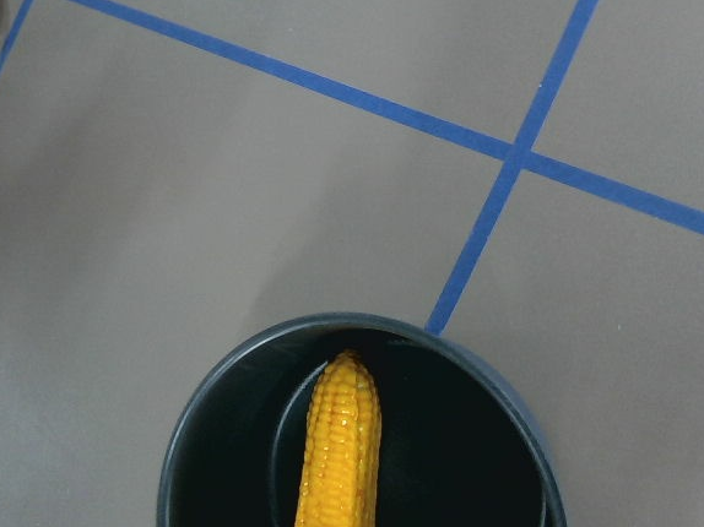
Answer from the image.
Input: Quick one: the point at (x=548, y=416) nearer the lens than the point at (x=290, y=206)? Format: JSON
Output: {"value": true}
Input: What depth does the camera see the point at (x=443, y=65) at, in millimetres? Format: JSON
Output: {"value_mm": 323}
Input: Depth to the point at (x=179, y=456), please. Use millimetres. Format: JSON
Output: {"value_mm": 254}
Input: So how far away from us is the point at (x=507, y=218) in this picture, in millimetres? Format: JSON
Output: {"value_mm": 300}
